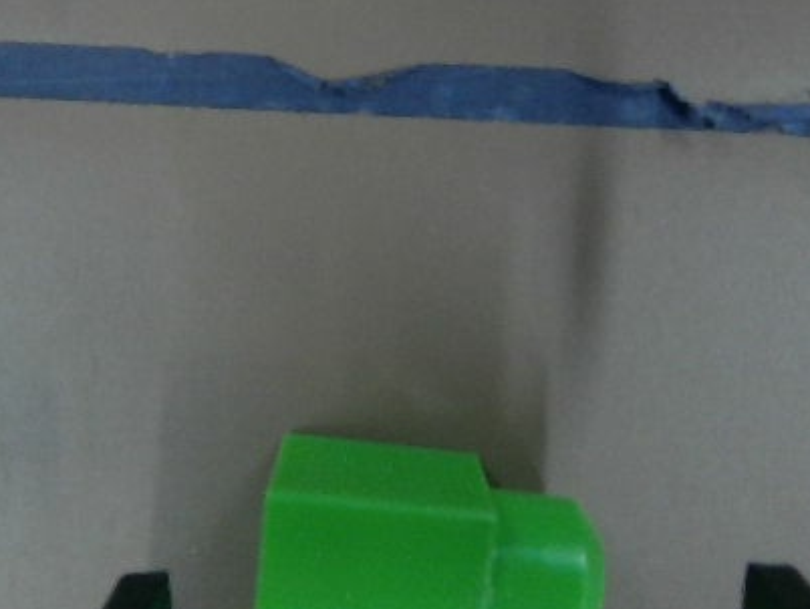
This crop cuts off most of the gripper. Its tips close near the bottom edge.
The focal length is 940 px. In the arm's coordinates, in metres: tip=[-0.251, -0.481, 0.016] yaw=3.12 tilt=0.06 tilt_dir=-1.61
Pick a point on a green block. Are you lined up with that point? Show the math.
Green block: at (403, 569)
Going straight down, the gripper lands at: (451, 589)
Offset right in the image ≈ -0.009 m
Offset up in the image ≈ 0.008 m
Image right, in the arm's axes = (cos(yaw), sin(yaw)) = (cos(3.12), sin(3.12)) = (-1.000, 0.022)
Image up, in the arm's axes = (-sin(yaw), cos(yaw)) = (-0.022, -1.000)
Move = offset right × image right + offset up × image up = -0.009 × (-1.000, 0.022) + 0.008 × (-0.022, -1.000) = (0.009, -0.008) m
Goal = tip + move = (-0.251, -0.481) + (0.009, -0.008) = (-0.242, -0.489) m
Distance to move = √(0.009² + (-0.008)²) = 0.012 m
Lined up (within 0.02 m)? 0.012 < 0.02, so yes
